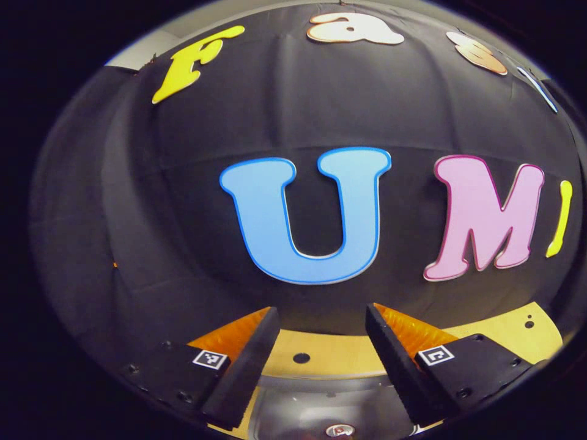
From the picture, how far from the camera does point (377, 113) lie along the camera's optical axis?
0.945 feet

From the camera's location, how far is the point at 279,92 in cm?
32.7

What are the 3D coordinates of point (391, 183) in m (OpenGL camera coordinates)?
(0.177, 0.079, -0.319)

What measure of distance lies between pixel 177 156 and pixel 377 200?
0.497m

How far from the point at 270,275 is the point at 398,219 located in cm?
32.9

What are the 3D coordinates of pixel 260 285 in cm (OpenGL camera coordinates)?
(-9.1, -19.3, -48.8)

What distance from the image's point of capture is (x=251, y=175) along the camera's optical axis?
0.391m

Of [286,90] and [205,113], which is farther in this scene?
[205,113]

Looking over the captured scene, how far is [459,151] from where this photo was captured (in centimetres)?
25.1

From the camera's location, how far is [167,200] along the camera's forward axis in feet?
1.570

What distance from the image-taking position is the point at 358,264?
382 millimetres

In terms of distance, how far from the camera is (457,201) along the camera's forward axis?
28.1cm

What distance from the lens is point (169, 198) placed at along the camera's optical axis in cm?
47.6

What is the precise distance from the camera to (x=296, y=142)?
13.81 inches

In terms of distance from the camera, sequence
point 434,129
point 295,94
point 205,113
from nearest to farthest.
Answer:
1. point 434,129
2. point 295,94
3. point 205,113

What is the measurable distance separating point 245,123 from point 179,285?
0.582 metres

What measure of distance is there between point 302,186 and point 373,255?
8.43 inches

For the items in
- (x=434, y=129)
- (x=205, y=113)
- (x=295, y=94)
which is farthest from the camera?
(x=205, y=113)

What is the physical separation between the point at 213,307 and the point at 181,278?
0.530ft

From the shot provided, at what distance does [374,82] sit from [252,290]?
63.7 centimetres

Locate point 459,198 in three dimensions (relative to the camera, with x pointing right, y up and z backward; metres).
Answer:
(0.319, 0.051, -0.278)

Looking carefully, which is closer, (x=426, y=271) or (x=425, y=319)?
(x=426, y=271)

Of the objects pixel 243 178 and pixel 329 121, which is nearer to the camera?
pixel 329 121
